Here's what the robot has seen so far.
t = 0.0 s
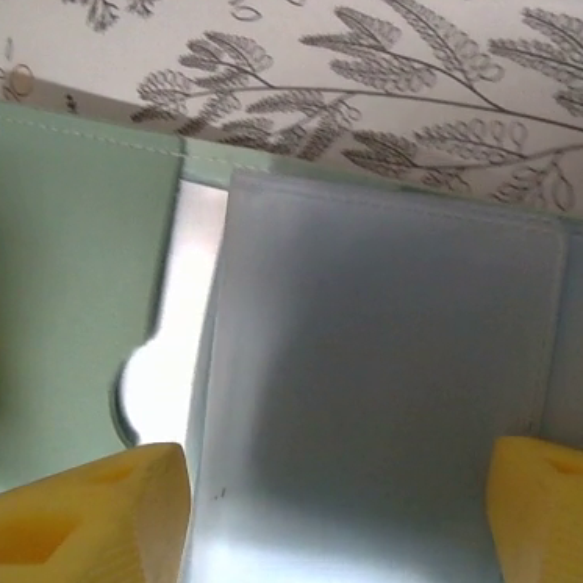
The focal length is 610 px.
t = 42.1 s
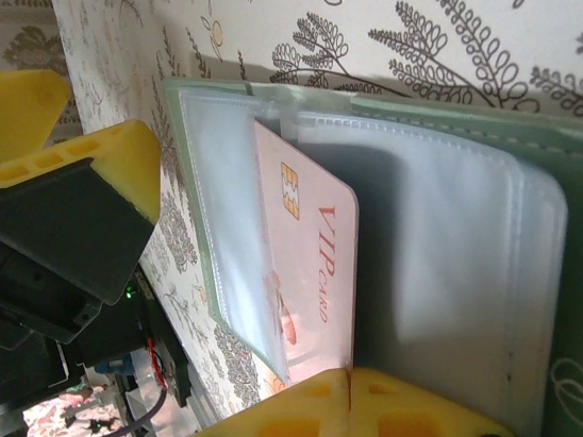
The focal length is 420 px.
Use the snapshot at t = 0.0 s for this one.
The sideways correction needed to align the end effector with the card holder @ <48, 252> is 6 cm left.
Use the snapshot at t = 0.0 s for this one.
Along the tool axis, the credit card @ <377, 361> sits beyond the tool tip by 1 cm.
